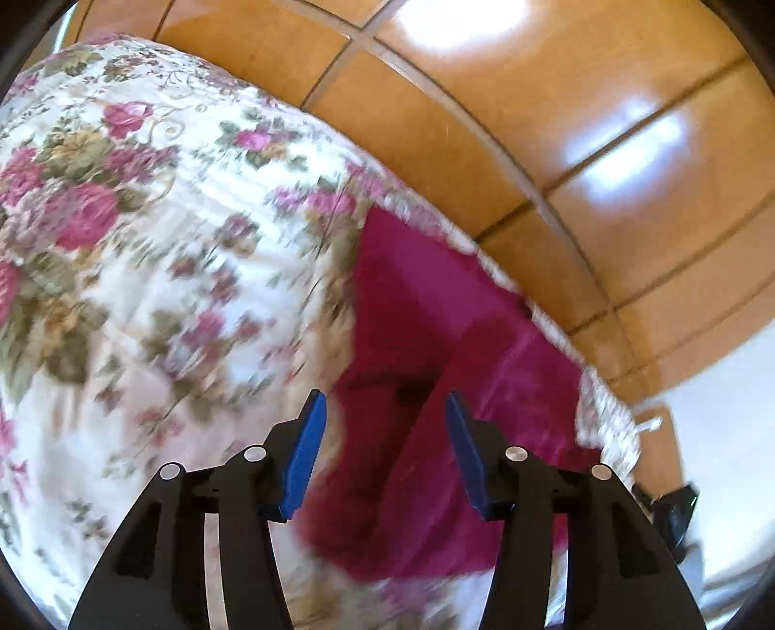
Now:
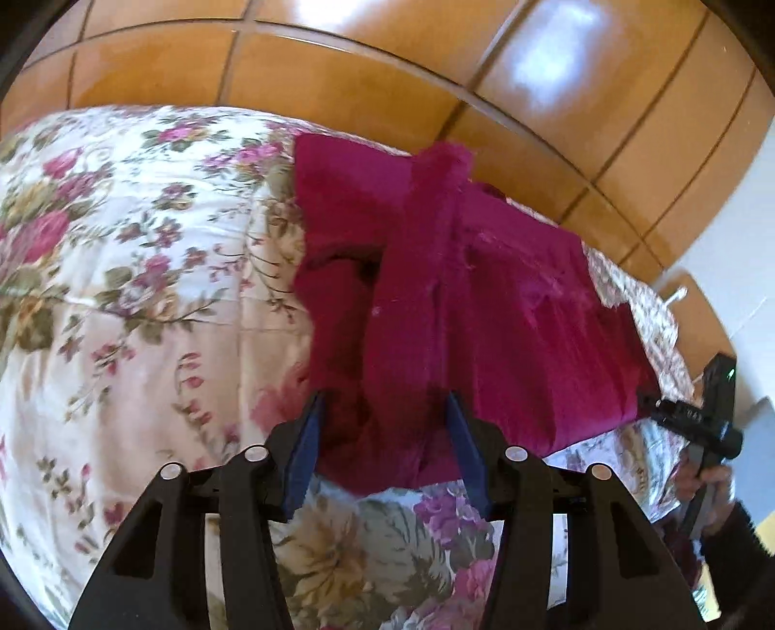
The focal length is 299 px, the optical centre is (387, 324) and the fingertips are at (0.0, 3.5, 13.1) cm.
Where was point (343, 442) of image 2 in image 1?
[351, 535]
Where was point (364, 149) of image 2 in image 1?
[432, 244]
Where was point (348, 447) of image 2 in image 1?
[355, 541]
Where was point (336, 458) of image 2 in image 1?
[342, 546]
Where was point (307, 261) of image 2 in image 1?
[353, 374]
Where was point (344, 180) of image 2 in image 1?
[405, 279]
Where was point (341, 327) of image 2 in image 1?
[372, 456]
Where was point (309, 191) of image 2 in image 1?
[371, 282]
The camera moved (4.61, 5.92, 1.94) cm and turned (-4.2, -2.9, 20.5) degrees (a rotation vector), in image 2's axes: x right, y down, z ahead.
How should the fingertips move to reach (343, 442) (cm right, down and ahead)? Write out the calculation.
Match in image 1: (351, 535)
Lens distortion: too large to triangulate
Depth ≈ 11.4 cm
Right of the camera ≈ -1.8 cm
Down from the camera ≈ 4.8 cm
From the fingertips = (right, down, depth) - fingertips = (-1.8, 4.8, 11.4) - (0.0, 3.5, 13.1) = (-1.8, 1.3, -1.7) cm
Between the fingers? yes
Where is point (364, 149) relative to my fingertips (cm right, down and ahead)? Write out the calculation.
Match in image 1: (432, 244)
Lens distortion: too large to triangulate
Depth ≈ 25.4 cm
Right of the camera ≈ -2.3 cm
Down from the camera ≈ -17.0 cm
From the fingertips = (right, down, depth) - fingertips = (-2.3, -17.0, 25.4) - (0.0, 3.5, 13.1) = (-2.3, -20.5, 12.3) cm
Between the fingers? no
